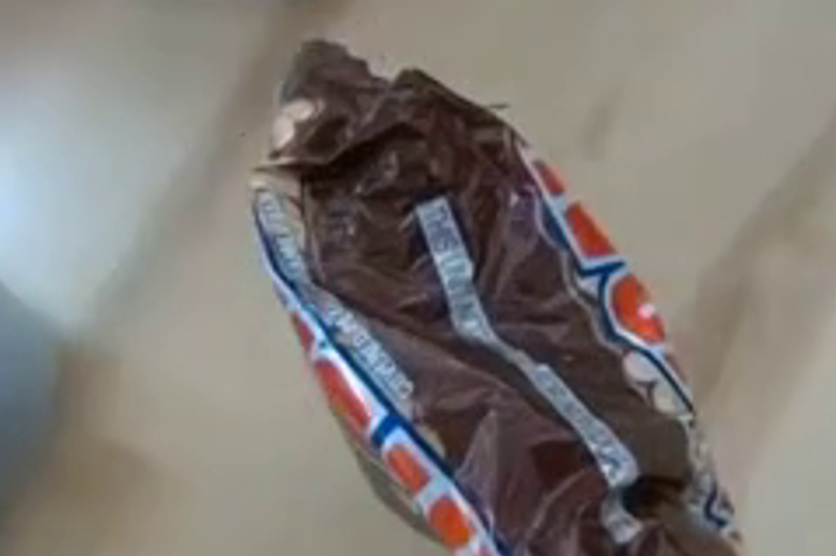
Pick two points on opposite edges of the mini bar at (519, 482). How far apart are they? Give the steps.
True span: about 2.6 cm
Endpoints: (426, 531), (689, 393)
Span in the image = sqrt((689 - 426)^2 + (531 - 393)^2) = 297 px
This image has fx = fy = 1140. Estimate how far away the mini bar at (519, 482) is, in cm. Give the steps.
Distance = focal length * true span / span in the image = 1140 * 2.6 / 297 = 10.0 cm
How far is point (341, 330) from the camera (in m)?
0.103
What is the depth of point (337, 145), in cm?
11.0
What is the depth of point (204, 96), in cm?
23.7
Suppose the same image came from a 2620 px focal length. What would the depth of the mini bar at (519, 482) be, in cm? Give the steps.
Distance = focal length * true span / span in the image = 2620 * 2.6 / 297 = 22.9 cm
